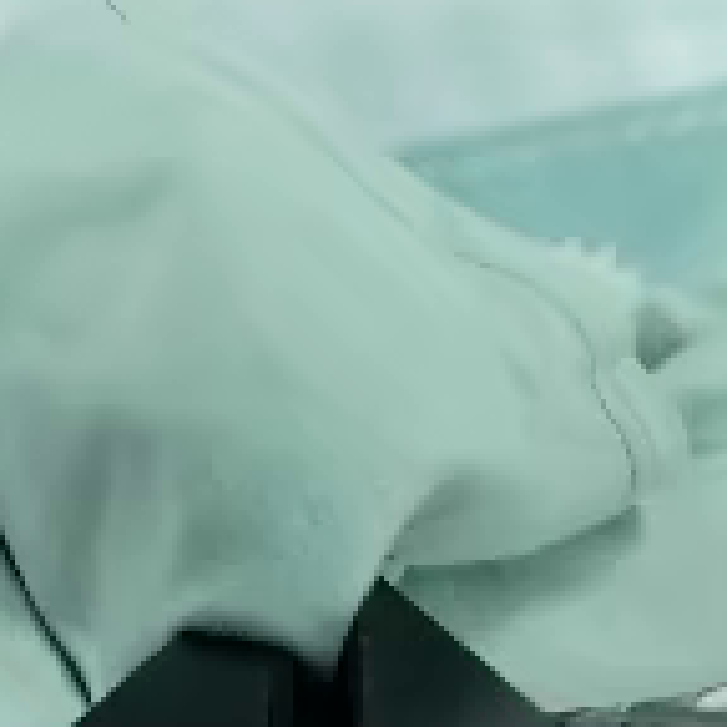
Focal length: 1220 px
1. How far away from the viewer does point [472, 159] sit (m)? Answer in JSON.
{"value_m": 0.680}
2. Report the depth value at point [588, 143]. Report lengths in m. Answer in JSON.
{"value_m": 0.706}
3. Checking: how far is point [426, 103] from my camera right now (m)? Answer in JSON.
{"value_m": 0.683}
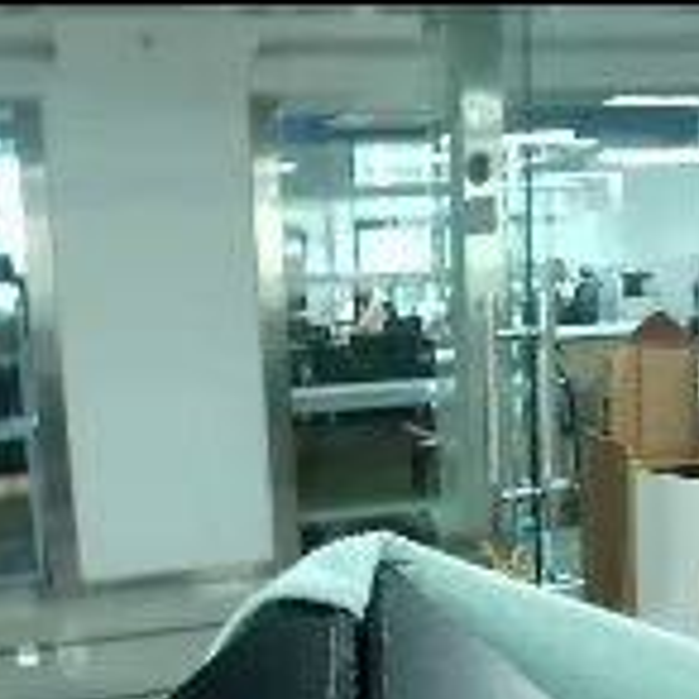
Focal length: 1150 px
4. How far away from the viewer does point [165, 485] sit (m)? Answer in JSON.
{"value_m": 2.194}
5. Report the depth value at point [227, 193]. Report lengths in m. Answer in JSON.
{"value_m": 2.229}
6. Checking: how far is point [83, 347] from my camera right now (m)? Answer in JSON.
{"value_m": 2.156}
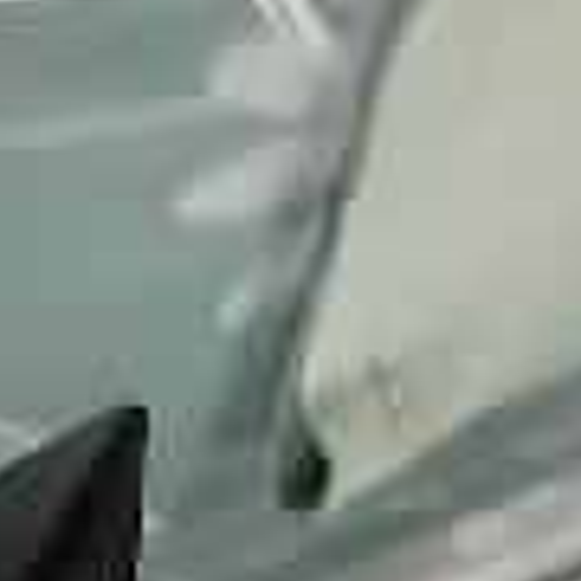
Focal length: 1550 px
7. How far away from the viewer does point [3, 196] sit (m)? Answer in JSON.
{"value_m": 0.185}
8. Report the depth value at point [242, 74]. Report lengths in m. Answer in JSON.
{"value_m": 0.192}
9. Checking: how far is point [177, 93] from my camera right now (m)? Answer in JSON.
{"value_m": 0.188}
